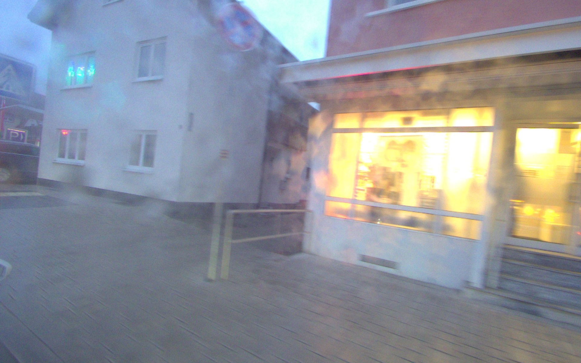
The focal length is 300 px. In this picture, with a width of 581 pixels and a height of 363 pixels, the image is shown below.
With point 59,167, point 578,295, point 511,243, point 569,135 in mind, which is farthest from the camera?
point 59,167

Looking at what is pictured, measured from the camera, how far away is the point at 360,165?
5.78 metres

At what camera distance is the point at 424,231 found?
5091 mm

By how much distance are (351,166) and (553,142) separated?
15.7 ft

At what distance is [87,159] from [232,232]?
654 cm

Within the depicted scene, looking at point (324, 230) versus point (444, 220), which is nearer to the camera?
point (444, 220)

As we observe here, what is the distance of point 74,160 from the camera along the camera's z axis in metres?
11.2

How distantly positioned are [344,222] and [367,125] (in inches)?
73.1

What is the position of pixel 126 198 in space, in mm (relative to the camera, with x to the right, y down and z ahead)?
(-5284, 282, 9568)

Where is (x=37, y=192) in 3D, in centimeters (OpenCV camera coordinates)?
(-875, 9, 1030)

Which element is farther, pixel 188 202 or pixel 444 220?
pixel 188 202

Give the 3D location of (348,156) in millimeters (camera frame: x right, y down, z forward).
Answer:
(1141, -634, 5980)

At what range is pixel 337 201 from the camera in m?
6.00

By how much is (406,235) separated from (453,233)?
0.71 meters

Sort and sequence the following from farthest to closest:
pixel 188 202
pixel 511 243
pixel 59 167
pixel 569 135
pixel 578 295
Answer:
pixel 59 167, pixel 188 202, pixel 569 135, pixel 511 243, pixel 578 295

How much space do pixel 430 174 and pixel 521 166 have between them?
65.4 inches

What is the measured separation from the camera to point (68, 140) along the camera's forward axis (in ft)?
37.7

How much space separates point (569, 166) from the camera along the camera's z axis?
5008 millimetres

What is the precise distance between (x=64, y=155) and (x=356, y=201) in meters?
12.2

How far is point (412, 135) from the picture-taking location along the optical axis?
17.4 ft

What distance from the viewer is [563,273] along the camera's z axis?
14.1 feet

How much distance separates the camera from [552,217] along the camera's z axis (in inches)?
244
